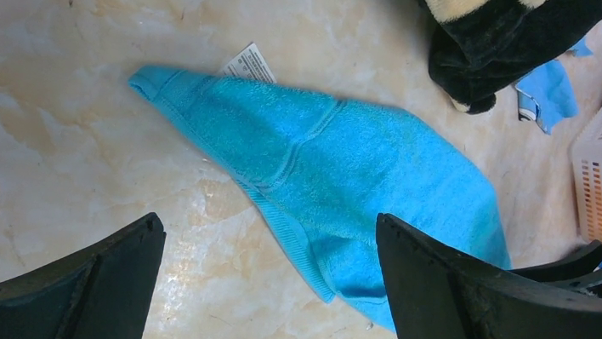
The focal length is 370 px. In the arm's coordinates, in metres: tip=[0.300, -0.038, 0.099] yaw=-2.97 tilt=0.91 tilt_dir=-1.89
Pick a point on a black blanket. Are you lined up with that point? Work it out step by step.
Black blanket: pixel (513, 15)
Spot straight below the gripper: (192, 195)
Gap right in the picture ≈ 0.189 m
Gap up in the picture ≈ 0.115 m
Picture right, in the arm's axes = (cos(yaw), sin(yaw)) = (cos(-2.97), sin(-2.97)) = (-0.985, -0.171)
Picture up, in the arm's axes = (-sin(yaw), cos(yaw)) = (0.171, -0.985)
Move = gap right × picture right + gap up × picture up = 0.189 × (-0.985, -0.171) + 0.115 × (0.171, -0.985) = (-0.166, -0.146) m
Target = tip + move = (0.300, -0.038) + (-0.166, -0.146) = (0.134, -0.184) m
Distance to move = √((-0.166)² + (-0.146)²) = 0.221 m
Lined up (within 0.02 m)? 0.221 ≥ 0.02, so no
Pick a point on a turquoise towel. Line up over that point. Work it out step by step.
Turquoise towel: pixel (333, 160)
Spot straight below the gripper: (192, 195)
Gap right in the picture ≈ 0.103 m
Gap up in the picture ≈ 0.019 m
Picture right, in the arm's axes = (cos(yaw), sin(yaw)) = (cos(-2.97), sin(-2.97)) = (-0.985, -0.171)
Picture up, in the arm's axes = (-sin(yaw), cos(yaw)) = (0.171, -0.985)
Move = gap right × picture right + gap up × picture up = 0.103 × (-0.985, -0.171) + 0.019 × (0.171, -0.985) = (-0.098, -0.036) m
Target = tip + move = (0.300, -0.038) + (-0.098, -0.036) = (0.202, -0.074) m
Distance to move = √((-0.098)² + (-0.036)²) = 0.104 m
Already lined up (within 0.02 m)? 0.104 ≥ 0.02, so no
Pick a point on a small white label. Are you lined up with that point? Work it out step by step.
Small white label: pixel (246, 66)
Spot straight below the gripper: (192, 195)
Gap right in the picture ≈ 0.035 m
Gap up in the picture ≈ 0.079 m
Picture right, in the arm's axes = (cos(yaw), sin(yaw)) = (cos(-2.97), sin(-2.97)) = (-0.985, -0.171)
Picture up, in the arm's axes = (-sin(yaw), cos(yaw)) = (0.171, -0.985)
Move = gap right × picture right + gap up × picture up = 0.035 × (-0.985, -0.171) + 0.079 × (0.171, -0.985) = (-0.021, -0.084) m
Target = tip + move = (0.300, -0.038) + (-0.021, -0.084) = (0.279, -0.122) m
Distance to move = √((-0.021)² + (-0.084)²) = 0.087 m
Lined up (within 0.02 m)? 0.087 ≥ 0.02, so no
